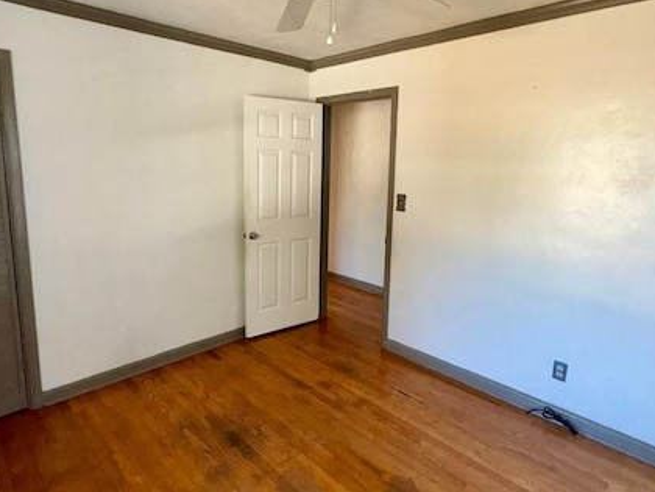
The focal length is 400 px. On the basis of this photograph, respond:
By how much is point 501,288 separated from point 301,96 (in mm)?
2301

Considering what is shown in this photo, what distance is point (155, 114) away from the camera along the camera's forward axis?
2.64 metres

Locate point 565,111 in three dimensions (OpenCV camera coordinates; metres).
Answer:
(1.33, -0.76, 2.26)

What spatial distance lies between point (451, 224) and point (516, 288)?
1.90 ft

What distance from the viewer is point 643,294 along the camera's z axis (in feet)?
7.05

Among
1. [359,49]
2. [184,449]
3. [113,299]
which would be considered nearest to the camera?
[184,449]

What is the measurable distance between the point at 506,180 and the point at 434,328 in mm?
1178

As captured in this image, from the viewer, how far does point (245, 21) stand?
249 cm

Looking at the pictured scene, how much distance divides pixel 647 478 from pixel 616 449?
0.20 m

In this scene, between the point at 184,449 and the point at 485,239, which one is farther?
the point at 485,239

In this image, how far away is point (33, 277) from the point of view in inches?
90.7

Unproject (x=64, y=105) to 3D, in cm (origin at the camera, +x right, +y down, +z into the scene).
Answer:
(-154, -83, 226)

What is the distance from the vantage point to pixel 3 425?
90.1 inches

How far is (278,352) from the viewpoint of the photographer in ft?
10.7

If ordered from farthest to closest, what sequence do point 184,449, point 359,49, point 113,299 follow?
1. point 359,49
2. point 113,299
3. point 184,449

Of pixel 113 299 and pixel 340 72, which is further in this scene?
pixel 340 72

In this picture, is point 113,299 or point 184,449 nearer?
point 184,449

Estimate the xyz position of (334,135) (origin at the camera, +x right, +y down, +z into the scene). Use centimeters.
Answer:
(8, -142, 504)

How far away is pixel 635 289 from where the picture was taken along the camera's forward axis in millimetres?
2171

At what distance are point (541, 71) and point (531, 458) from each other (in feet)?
6.97

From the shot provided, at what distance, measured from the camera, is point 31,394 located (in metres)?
2.40

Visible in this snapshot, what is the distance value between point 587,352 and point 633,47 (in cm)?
163

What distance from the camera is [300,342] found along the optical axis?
344 cm
